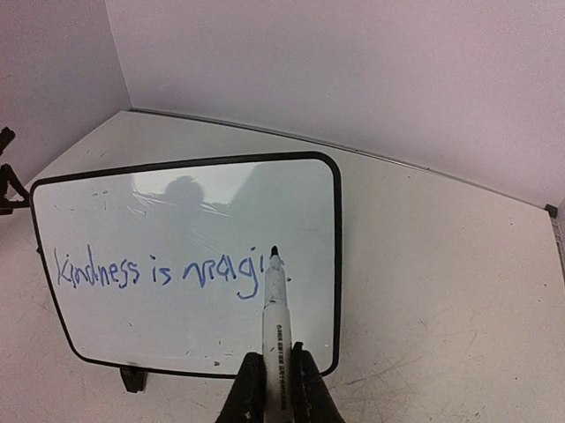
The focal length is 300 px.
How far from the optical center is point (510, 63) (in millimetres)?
341

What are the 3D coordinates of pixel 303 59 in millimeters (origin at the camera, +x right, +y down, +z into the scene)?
(51, -288, 519)

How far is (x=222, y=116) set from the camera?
0.710m

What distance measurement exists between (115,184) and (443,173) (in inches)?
21.93

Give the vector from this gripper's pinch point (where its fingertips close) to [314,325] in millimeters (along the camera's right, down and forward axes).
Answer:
(31, 44, 151)

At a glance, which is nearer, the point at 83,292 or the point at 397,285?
the point at 83,292

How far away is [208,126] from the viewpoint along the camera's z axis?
0.661 m

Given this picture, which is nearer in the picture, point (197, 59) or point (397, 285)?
point (397, 285)

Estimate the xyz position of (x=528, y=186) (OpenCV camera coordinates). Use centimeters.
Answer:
(48.9, -5.3, 44.9)

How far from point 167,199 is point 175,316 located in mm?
106

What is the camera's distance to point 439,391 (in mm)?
256

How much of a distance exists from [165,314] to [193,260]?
64 mm

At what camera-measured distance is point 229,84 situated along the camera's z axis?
635mm

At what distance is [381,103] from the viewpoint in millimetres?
509

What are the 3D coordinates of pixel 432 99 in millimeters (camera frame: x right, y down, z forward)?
(270, -198, 454)

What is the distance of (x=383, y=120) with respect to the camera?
1.738 feet

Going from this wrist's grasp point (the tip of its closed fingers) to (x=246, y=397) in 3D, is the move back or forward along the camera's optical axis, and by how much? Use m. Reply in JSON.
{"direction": "back", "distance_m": 0.029}

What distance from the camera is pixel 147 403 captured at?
266 mm

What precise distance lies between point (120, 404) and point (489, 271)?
0.501 m

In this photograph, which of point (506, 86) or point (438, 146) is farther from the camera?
point (438, 146)

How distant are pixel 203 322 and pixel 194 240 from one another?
0.256 feet

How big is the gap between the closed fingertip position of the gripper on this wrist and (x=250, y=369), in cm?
2.0

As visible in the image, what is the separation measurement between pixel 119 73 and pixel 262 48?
0.519 metres

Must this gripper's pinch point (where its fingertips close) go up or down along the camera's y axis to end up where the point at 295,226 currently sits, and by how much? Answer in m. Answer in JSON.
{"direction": "up", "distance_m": 0.041}

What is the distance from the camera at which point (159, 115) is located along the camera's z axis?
2.376 ft

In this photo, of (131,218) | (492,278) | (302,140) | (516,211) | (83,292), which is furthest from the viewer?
(302,140)

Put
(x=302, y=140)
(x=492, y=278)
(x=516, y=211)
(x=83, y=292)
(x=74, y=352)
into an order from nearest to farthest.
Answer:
(x=83, y=292), (x=74, y=352), (x=492, y=278), (x=516, y=211), (x=302, y=140)
